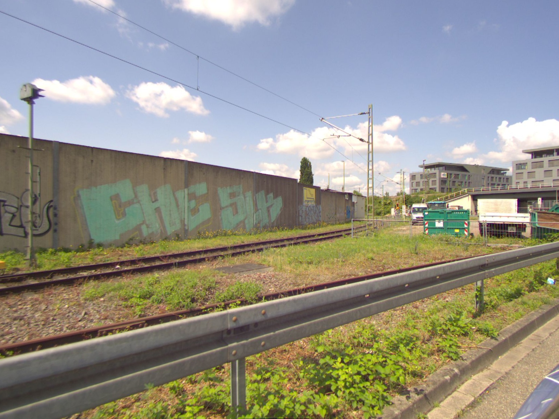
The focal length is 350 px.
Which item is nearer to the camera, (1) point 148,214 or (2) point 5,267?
(2) point 5,267

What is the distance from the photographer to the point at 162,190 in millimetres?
16603

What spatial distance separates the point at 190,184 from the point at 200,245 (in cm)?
398

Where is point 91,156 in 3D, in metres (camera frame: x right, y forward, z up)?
(-7.58, 13.90, 2.05)

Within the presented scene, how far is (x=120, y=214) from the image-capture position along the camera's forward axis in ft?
49.0

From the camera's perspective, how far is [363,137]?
20425 millimetres

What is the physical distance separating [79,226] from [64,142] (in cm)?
314

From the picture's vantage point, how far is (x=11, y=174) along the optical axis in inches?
463

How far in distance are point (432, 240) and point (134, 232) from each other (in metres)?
14.1

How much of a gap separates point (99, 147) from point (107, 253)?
4.22 meters

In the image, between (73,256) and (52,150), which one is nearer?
(73,256)

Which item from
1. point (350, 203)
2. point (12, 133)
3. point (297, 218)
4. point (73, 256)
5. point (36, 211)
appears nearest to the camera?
point (36, 211)

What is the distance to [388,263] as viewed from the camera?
34.8ft

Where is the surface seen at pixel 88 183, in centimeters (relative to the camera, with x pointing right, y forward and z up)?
(-765, 1380, 99)

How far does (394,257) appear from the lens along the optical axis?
11835 mm

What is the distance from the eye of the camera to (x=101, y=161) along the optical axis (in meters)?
14.2

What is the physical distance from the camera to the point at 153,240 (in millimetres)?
16140

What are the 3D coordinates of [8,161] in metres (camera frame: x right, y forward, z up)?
(-9.21, 11.71, 1.57)

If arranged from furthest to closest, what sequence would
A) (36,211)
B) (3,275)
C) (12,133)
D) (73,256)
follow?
(12,133) → (73,256) → (36,211) → (3,275)

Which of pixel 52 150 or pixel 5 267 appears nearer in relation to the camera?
pixel 5 267

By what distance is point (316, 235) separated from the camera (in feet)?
72.1

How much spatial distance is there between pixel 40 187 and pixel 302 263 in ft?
26.3

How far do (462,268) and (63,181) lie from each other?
14114mm
